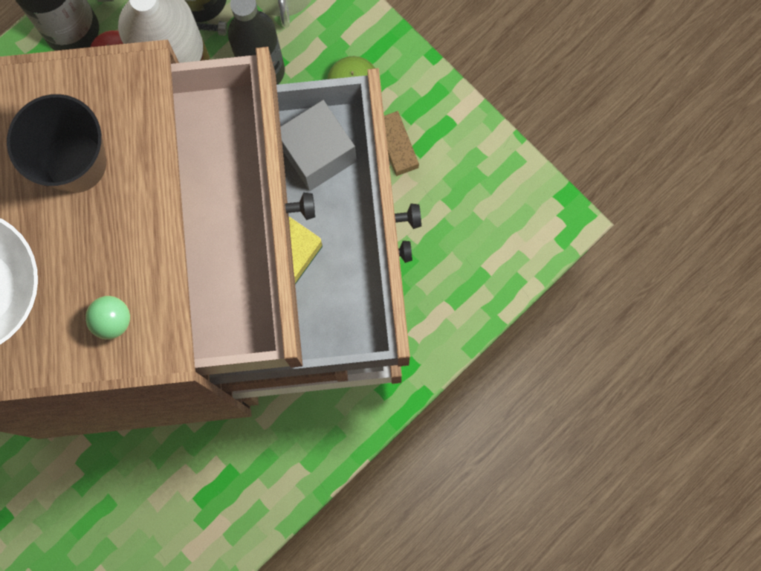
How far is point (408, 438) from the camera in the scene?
7.805ft

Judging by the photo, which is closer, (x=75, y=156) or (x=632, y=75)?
(x=75, y=156)

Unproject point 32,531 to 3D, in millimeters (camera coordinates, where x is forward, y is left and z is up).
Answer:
(1635, 442, -312)

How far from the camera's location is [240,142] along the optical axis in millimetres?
1318

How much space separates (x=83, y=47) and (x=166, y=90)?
549 mm

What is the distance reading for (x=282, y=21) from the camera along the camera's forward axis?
1673 mm

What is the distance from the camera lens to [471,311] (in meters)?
1.68

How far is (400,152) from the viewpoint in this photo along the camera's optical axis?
169.0 centimetres

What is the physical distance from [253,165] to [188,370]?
9.53 inches

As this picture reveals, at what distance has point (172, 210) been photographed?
3.982 feet

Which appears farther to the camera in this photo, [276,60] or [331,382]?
[276,60]

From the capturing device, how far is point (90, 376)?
3.897 ft

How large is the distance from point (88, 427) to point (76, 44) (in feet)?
1.70

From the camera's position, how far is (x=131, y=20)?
146.2cm

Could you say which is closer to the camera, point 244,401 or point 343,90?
point 343,90

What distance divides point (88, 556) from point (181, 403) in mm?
361

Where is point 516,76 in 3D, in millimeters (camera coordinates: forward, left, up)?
(2495, -264, 406)
